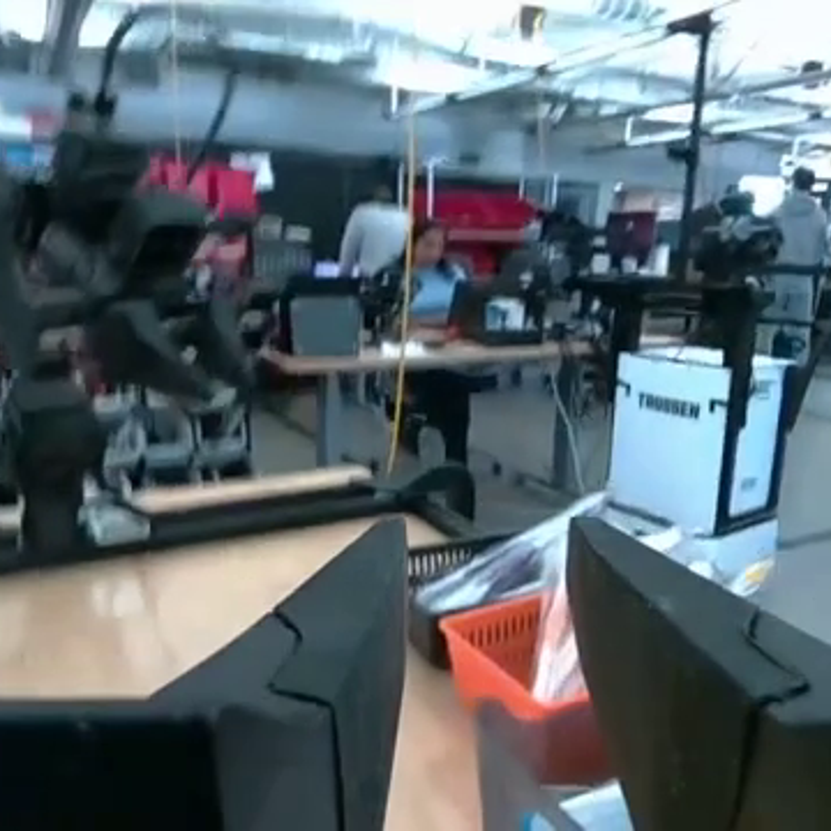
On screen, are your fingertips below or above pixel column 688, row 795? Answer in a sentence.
The fingertips appear above pixel column 688, row 795 in the image.
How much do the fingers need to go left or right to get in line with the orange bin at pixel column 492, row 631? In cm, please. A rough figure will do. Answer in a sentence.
With respect to the gripper tips, the lateral displacement of the orange bin at pixel column 492, row 631 is 4 centimeters to the right.
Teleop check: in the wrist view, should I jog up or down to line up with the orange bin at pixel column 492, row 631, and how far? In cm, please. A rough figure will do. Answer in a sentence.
In tool coordinates, the vertical delta from the gripper's pointing axis to the orange bin at pixel column 492, row 631 is 26 centimeters down.
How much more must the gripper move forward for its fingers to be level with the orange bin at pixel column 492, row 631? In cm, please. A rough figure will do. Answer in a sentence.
In the pointing direction, the distance still to close between the jaws and the orange bin at pixel column 492, row 631 is 33 centimeters.
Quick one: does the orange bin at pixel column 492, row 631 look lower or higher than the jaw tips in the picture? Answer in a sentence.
The orange bin at pixel column 492, row 631 is lower in the picture.
